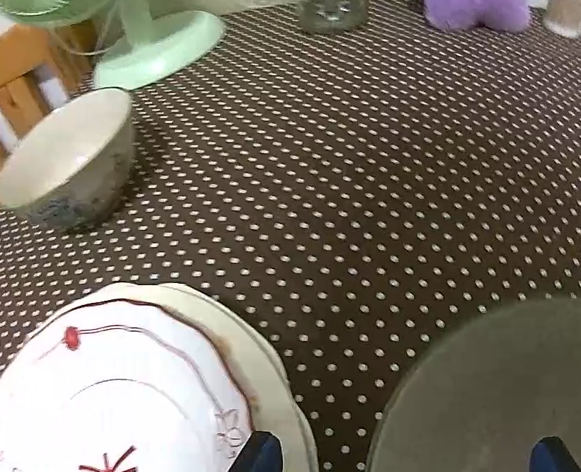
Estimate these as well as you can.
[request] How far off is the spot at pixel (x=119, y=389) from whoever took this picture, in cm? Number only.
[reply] 20.1
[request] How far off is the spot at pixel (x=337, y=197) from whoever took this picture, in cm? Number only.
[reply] 28.7
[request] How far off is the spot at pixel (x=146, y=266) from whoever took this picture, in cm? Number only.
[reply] 28.7
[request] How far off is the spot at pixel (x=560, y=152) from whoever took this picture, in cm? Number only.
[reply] 28.2
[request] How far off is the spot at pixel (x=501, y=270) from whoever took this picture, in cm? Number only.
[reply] 23.0
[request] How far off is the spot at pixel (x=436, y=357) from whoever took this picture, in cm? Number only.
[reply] 12.0
